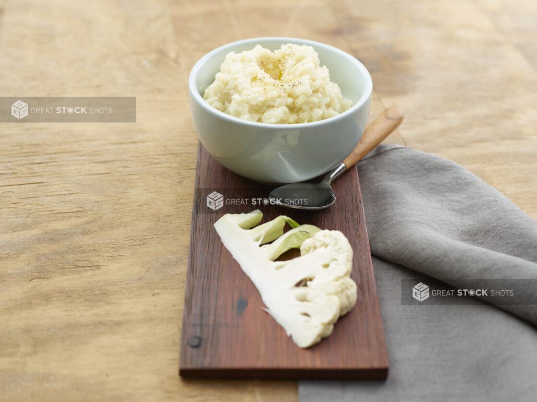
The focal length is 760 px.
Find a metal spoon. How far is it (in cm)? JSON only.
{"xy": [324, 188], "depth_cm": 59.9}
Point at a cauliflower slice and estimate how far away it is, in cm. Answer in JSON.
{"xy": [294, 278], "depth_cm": 51.7}
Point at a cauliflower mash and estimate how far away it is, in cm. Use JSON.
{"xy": [276, 86], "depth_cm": 56.5}
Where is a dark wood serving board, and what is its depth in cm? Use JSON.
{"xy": [239, 302], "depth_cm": 51.2}
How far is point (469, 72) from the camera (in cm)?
79.2
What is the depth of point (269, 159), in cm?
56.2
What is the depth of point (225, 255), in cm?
54.5
